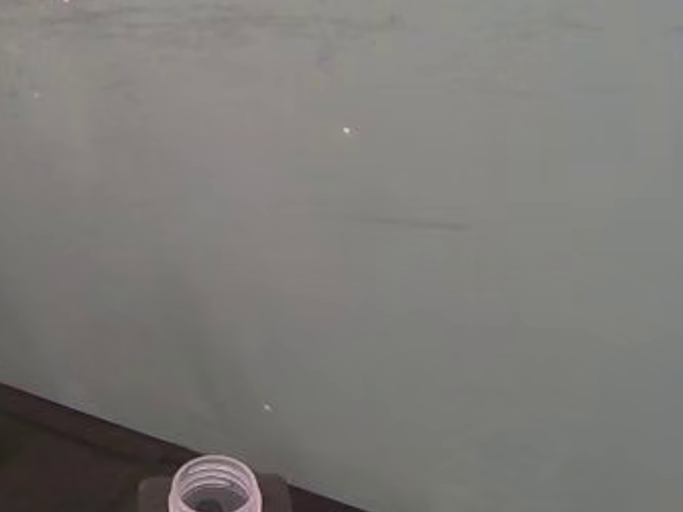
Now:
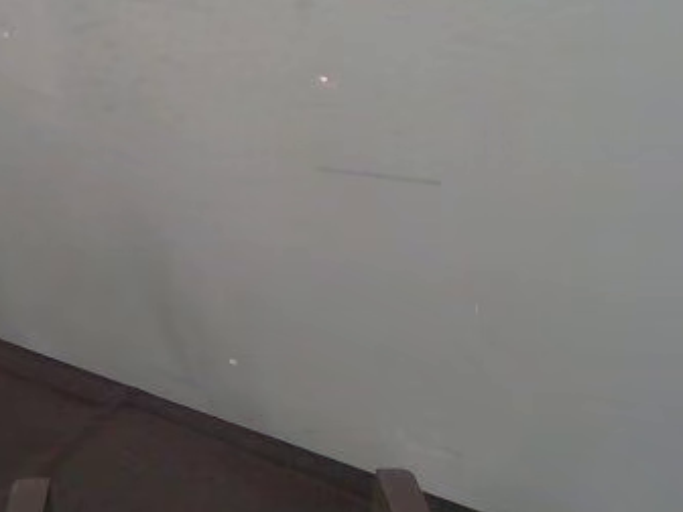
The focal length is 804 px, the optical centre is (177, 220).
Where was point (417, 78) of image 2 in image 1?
[439, 127]
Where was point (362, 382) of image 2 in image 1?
[398, 427]
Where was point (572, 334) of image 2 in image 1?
[606, 374]
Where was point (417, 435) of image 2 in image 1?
[456, 479]
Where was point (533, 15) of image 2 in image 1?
[549, 64]
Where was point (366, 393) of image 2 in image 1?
[403, 437]
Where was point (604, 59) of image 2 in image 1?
[622, 105]
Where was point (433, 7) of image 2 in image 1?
[451, 58]
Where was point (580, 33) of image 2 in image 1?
[596, 80]
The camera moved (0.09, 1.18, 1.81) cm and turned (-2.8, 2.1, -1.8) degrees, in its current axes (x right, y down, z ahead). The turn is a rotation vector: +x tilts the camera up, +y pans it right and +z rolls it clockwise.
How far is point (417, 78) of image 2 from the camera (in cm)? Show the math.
Match in image 1: (439, 127)
Lens distortion: small
Without the rotation = (439, 127) rotated by (2.8, -2.1, 1.8) degrees = (412, 96)
Parallax in y = 96 - 78 = 18 px
Pixels from centre = 96 - 220 = -124 px
Depth = (focal length * move down - pixels from centre * move ahead) / parallax = (804 * 1.18 - (-124) * 1.81) / 18 = (948.72 - (-224.44)) / 18 = 1173.16 / 18 = 65.2 cm
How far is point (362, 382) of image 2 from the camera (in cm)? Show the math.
Match in image 1: (398, 427)
Lens distortion: small
Without the rotation = (398, 427) rotated by (2.8, -2.1, 1.8) degrees = (358, 390)
Parallax in y = 390 - 382 = 8 px, too small to triangulate
Depth ≈ 82.3 cm
